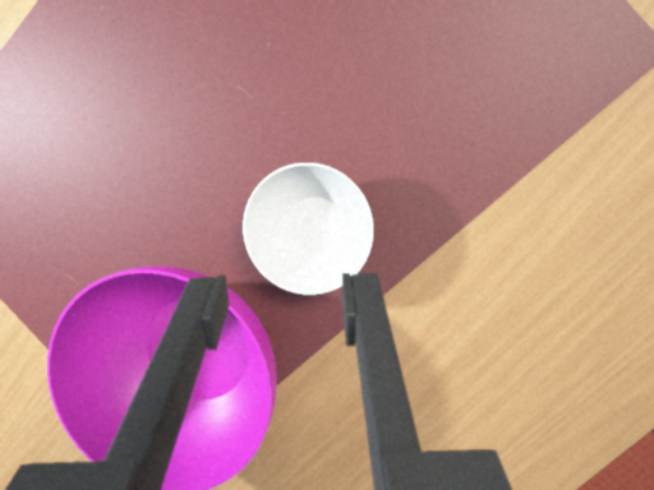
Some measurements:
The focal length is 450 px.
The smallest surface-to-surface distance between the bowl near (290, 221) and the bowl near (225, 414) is 0.021 meters.
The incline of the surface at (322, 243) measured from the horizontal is 2 degrees.
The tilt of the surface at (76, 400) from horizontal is 81 degrees.
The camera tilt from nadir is 13 degrees.
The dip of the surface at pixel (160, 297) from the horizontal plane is 39 degrees.
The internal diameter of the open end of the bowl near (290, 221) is 0.079 meters.
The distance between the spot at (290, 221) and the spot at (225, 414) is 0.150 meters.
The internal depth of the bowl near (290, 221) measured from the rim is 0.029 meters.
